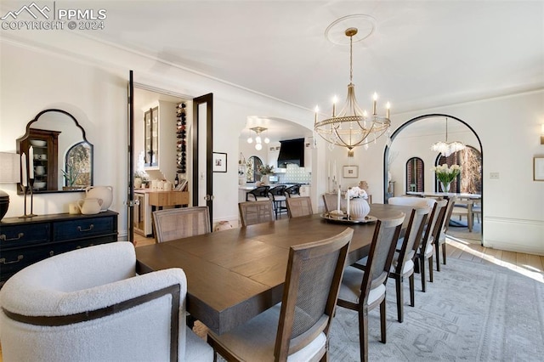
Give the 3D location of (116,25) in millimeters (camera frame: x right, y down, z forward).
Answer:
(-1510, -1518, 2443)

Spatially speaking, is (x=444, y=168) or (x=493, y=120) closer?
(x=493, y=120)

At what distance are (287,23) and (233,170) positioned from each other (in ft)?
7.90

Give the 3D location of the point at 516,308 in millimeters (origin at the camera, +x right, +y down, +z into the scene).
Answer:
(2316, 1204, 2379)

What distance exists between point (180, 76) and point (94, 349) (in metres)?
3.48

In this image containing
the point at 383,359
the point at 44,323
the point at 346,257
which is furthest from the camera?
the point at 383,359

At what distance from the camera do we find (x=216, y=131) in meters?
4.00

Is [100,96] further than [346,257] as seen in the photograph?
Yes

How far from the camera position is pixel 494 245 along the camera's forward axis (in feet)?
14.3

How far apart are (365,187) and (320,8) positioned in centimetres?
429

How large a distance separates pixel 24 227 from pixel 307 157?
8.36 m

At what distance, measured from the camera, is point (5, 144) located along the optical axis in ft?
7.48

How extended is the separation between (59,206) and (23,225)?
0.49 m

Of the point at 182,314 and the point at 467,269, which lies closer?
the point at 182,314

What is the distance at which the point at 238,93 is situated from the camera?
13.9 ft

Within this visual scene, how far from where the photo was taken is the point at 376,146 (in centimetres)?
571

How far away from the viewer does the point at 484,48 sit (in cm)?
289

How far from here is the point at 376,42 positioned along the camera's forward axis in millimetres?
2684

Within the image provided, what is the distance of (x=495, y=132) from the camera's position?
14.1 feet

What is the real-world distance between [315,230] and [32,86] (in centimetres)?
304

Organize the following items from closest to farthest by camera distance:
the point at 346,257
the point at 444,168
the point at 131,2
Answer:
the point at 346,257, the point at 131,2, the point at 444,168

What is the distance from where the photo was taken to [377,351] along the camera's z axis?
181cm

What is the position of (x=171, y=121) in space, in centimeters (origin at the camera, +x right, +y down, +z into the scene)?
(-196, -117, 489)
